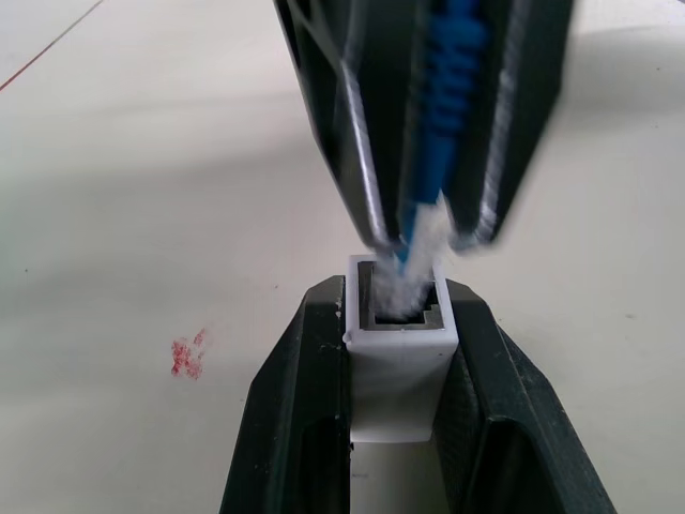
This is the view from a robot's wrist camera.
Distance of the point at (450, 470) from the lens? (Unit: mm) 70 mm.
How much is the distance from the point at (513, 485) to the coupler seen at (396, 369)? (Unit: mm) 24 mm.
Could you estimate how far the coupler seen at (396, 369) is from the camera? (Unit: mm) 71 mm.
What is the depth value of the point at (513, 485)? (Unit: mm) 61 mm.
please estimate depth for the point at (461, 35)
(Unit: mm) 54 mm.
